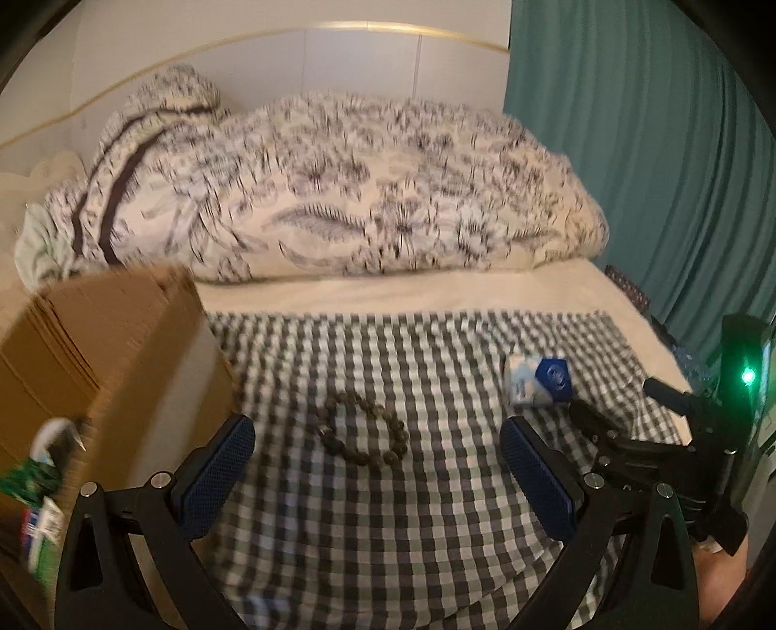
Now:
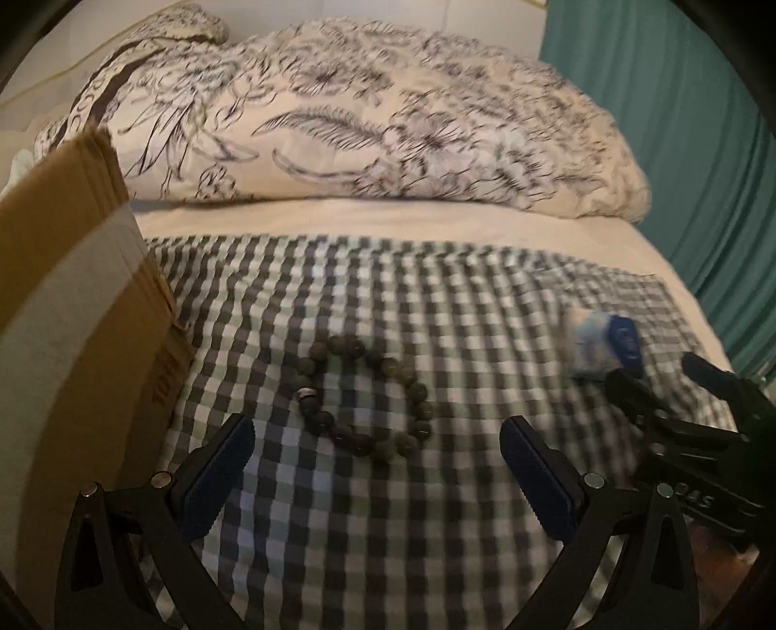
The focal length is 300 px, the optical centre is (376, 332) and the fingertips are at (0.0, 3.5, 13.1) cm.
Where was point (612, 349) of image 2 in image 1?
[542, 385]
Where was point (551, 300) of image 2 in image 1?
[495, 352]
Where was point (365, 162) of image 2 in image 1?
[351, 249]
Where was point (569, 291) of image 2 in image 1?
[512, 342]
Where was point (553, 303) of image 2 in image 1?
[496, 354]
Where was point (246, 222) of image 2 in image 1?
[261, 300]
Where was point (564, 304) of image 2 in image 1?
[506, 353]
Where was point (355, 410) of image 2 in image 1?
[357, 438]
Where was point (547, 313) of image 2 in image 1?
[492, 362]
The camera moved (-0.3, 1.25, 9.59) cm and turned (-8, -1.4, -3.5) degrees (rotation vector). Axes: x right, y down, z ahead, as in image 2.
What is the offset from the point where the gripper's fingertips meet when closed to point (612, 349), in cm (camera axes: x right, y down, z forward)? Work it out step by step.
Match in image 1: (542, 385)
Lens distortion: too large to triangulate
Depth by eye ≈ 16.8 cm
Right of the camera ≈ 17.3 cm
Down from the camera ≈ 1.2 cm
Offset = (right, down, depth) - fingertips = (17.3, 1.2, 16.8) - (0.0, 3.5, 13.1) = (17.3, -2.3, 3.7) cm
Between the fingers? no
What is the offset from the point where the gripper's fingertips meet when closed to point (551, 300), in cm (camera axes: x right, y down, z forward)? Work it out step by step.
Match in image 1: (495, 352)
Lens distortion: too large to triangulate
Depth by eye ≈ 20.8 cm
Right of the camera ≈ 14.0 cm
Down from the camera ≈ -2.6 cm
Offset = (right, down, depth) - fingertips = (14.0, -2.6, 20.8) - (0.0, 3.5, 13.1) = (14.0, -6.1, 7.7) cm
Between the fingers? no
